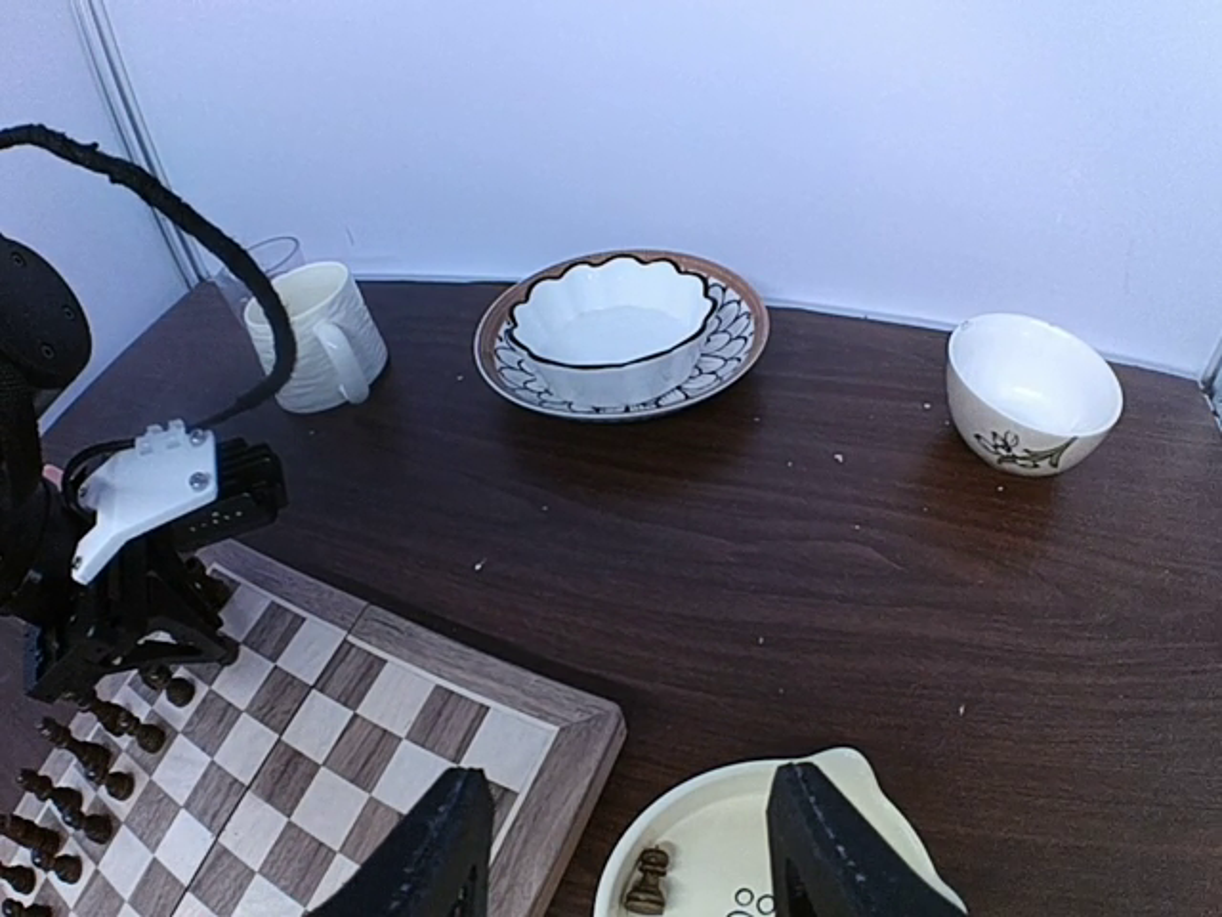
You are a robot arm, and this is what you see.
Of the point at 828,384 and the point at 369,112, the point at 369,112 is higher.
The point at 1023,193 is 11.6 cm above the tabletop.
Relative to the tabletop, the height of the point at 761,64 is 19.2 cm.
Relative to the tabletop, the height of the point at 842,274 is 2.1 cm.
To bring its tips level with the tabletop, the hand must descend 18.4 cm.
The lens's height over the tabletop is 28.7 cm.
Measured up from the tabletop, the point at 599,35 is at 21.5 cm.
